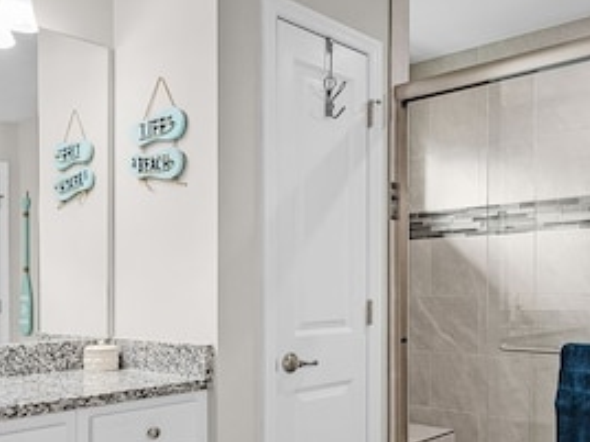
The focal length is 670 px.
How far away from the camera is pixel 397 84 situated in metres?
2.80

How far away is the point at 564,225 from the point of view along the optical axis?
7.69ft

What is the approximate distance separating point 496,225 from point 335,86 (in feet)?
2.69

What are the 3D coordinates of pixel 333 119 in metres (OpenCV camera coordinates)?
(0.16, -0.37, 2.55)

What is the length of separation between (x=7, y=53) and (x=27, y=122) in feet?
0.75

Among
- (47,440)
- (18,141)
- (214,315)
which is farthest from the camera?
(18,141)

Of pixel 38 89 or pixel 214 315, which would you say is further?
pixel 38 89

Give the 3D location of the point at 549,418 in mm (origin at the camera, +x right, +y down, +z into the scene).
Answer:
(934, 726, 2307)

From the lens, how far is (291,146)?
2394 millimetres

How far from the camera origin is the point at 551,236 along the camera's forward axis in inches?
93.5

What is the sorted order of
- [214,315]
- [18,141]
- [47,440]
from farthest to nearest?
[18,141]
[214,315]
[47,440]

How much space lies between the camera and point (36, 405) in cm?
175

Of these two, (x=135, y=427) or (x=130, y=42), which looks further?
(x=130, y=42)

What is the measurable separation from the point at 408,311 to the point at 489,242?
438 millimetres

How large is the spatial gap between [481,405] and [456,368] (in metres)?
0.19

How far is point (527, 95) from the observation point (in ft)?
8.08

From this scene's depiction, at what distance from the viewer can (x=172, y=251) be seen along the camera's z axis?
227cm

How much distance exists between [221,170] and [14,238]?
2.66ft

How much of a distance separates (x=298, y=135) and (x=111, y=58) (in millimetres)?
744

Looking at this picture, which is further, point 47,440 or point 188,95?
point 188,95

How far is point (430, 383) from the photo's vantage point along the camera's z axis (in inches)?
111

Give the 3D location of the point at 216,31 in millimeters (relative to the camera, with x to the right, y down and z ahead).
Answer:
(-227, -577, 2195)

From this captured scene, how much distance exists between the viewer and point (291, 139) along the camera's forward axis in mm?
2396
